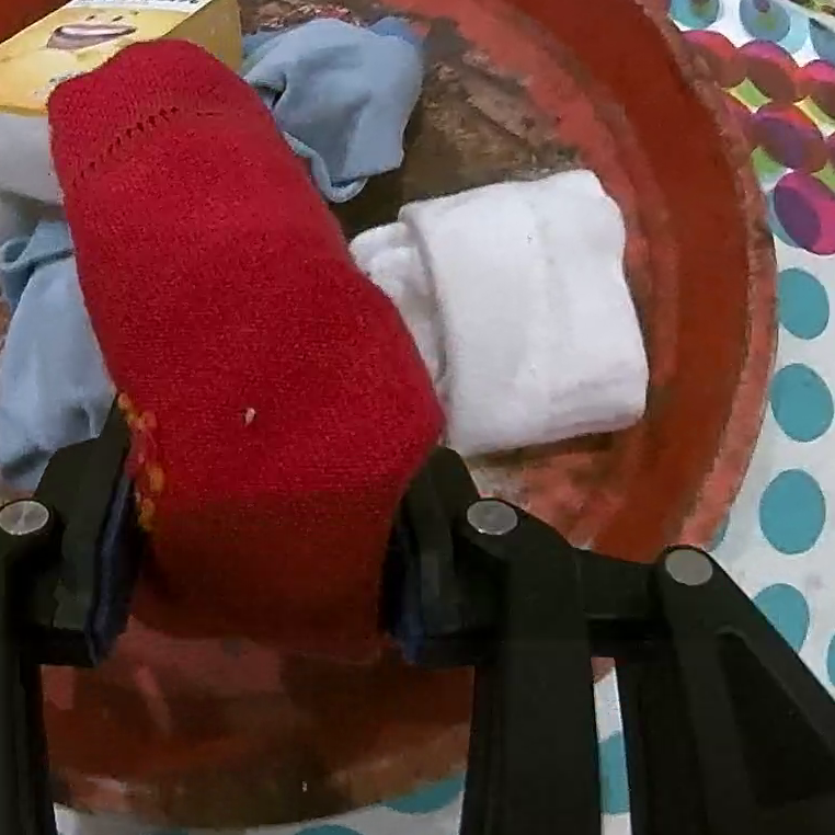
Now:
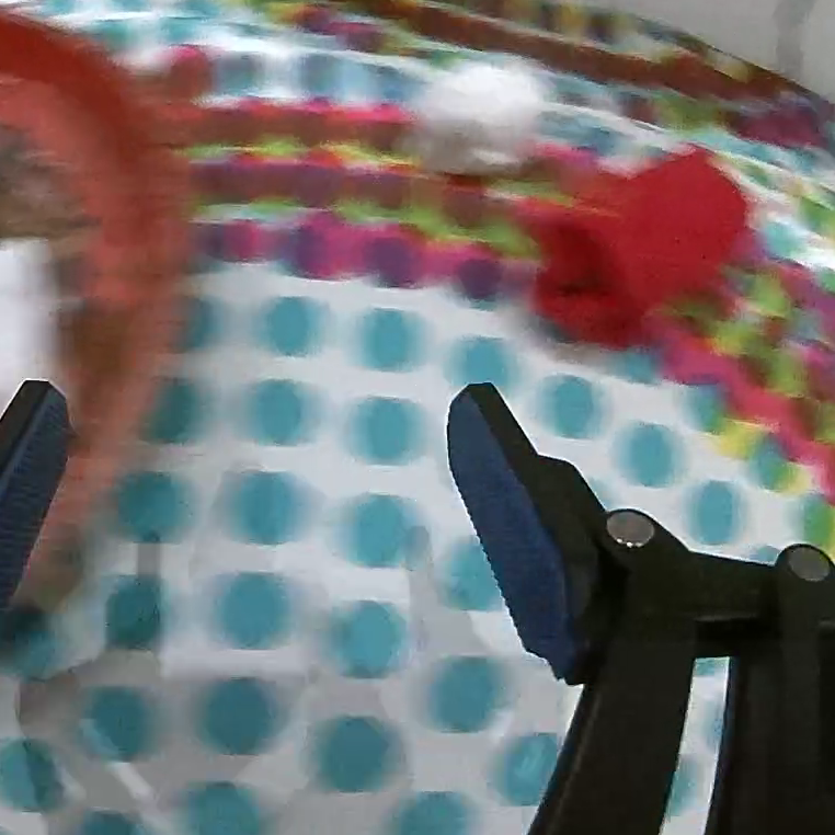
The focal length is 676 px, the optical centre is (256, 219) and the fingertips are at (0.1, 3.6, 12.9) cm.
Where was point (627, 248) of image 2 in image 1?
out of view
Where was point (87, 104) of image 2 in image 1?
[526, 6]
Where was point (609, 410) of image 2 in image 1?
out of view
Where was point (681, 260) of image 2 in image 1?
out of view
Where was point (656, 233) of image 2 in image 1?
out of view
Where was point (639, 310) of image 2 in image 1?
out of view
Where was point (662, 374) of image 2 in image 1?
out of view
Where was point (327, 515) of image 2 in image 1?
out of view
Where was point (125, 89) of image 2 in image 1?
out of view
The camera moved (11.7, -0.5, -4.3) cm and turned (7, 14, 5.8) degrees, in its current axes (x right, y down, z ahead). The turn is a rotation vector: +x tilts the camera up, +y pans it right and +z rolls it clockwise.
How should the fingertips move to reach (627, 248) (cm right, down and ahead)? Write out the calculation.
Match in image 1: out of view, so can't triangulate
Depth by eye ≈ 19.0 cm
Right of the camera ≈ 11.7 cm
Down from the camera ≈ 0.9 cm
From the fingertips = (right, down, depth) - fingertips = (11.7, 0.9, 19.0) - (0.1, 3.6, 12.9) = (11.6, -2.7, 6.1) cm
Between the fingers? no
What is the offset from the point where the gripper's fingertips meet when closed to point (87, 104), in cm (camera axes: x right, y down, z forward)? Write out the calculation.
Match in image 1: (526, 6)
Lens distortion: too large to triangulate
Depth by eye ≈ 29.8 cm
Right of the camera ≈ -7.7 cm
Down from the camera ≈ -5.2 cm
From the fingertips = (right, down, depth) - fingertips = (-7.7, -5.2, 29.8) - (0.1, 3.6, 12.9) = (-7.8, -8.8, 16.9) cm
Between the fingers? no
